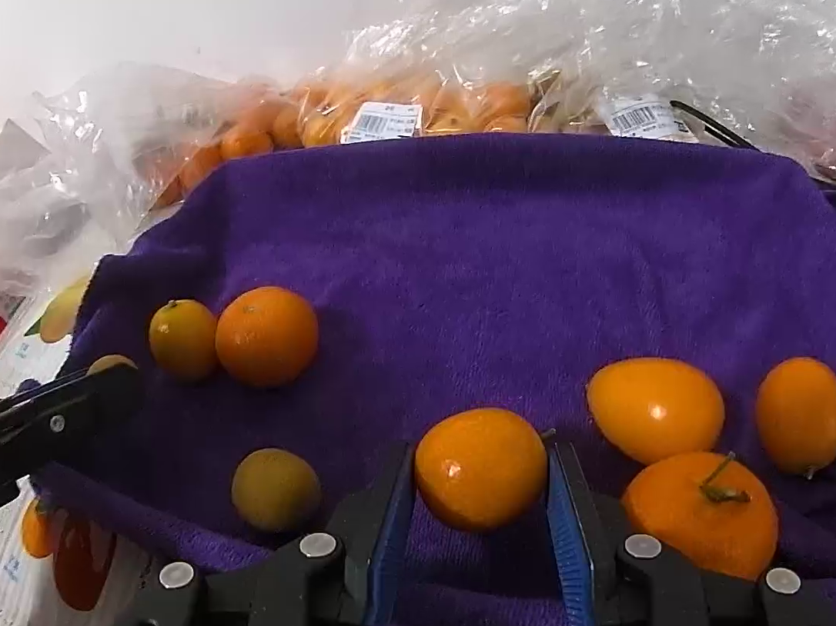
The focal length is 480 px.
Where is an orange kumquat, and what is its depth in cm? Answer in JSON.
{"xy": [480, 467], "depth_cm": 10.4}
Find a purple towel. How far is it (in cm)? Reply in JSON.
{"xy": [509, 244], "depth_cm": 21.4}
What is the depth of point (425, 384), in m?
0.166
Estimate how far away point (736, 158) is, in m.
0.197
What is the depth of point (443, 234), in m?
0.224
